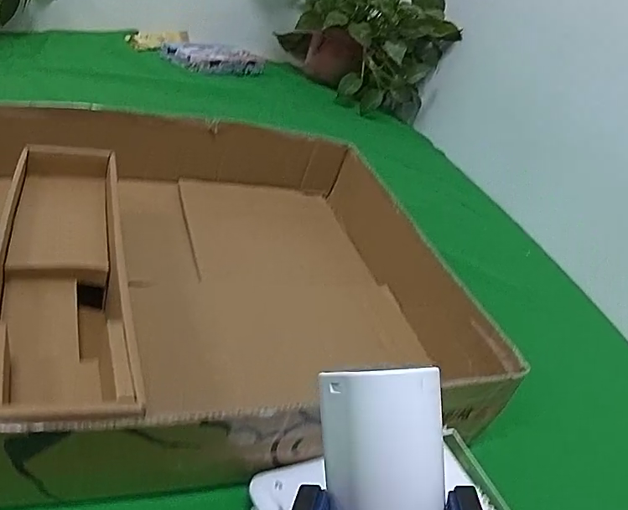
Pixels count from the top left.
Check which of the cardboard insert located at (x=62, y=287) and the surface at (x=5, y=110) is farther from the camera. the surface at (x=5, y=110)
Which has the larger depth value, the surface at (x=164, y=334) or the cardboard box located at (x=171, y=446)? the surface at (x=164, y=334)
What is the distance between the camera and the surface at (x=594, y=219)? roughly 745 mm
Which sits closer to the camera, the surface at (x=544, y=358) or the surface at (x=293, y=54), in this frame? the surface at (x=544, y=358)
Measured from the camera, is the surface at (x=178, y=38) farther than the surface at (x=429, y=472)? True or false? true
